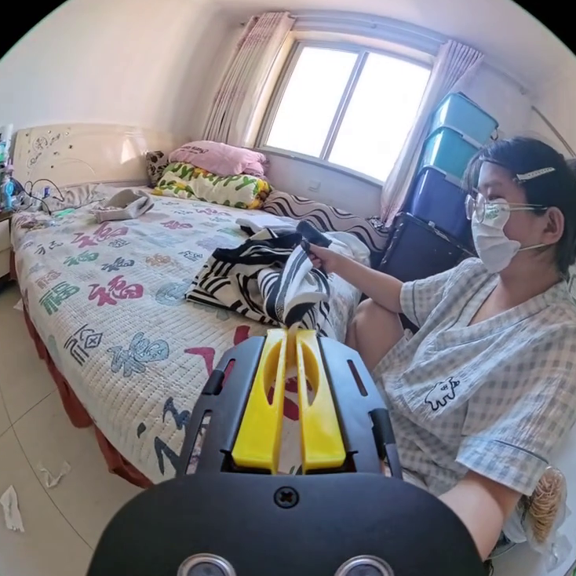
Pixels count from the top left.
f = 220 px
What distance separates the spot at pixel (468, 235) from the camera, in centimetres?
Its depth is about 112.1cm.
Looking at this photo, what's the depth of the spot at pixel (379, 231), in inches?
Roughly 63.2in from the viewpoint.
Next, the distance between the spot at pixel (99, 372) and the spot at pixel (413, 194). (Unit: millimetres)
Close to 1924mm.
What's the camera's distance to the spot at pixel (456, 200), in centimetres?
It's about 109.5cm away.
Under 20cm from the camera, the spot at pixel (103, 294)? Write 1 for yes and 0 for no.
0
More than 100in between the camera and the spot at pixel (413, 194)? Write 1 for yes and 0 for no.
0
